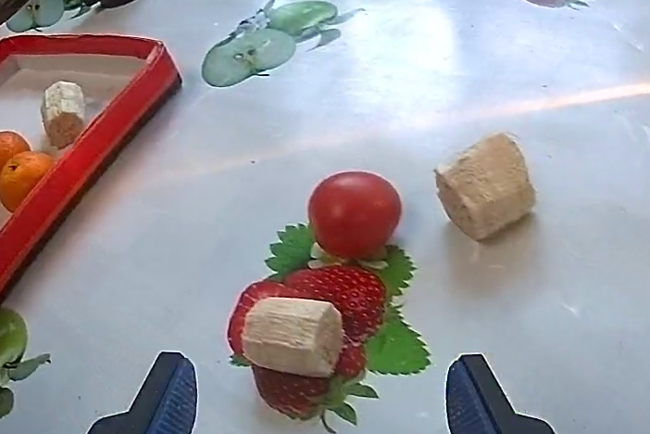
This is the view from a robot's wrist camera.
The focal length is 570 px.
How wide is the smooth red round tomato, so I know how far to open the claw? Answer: The real width of the smooth red round tomato is roughly 0.033 metres.
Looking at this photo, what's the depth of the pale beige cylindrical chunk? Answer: The depth at the pale beige cylindrical chunk is 0.176 metres.
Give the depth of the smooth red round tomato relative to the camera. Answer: From the viewpoint of this photo, the smooth red round tomato is 0.199 metres away.
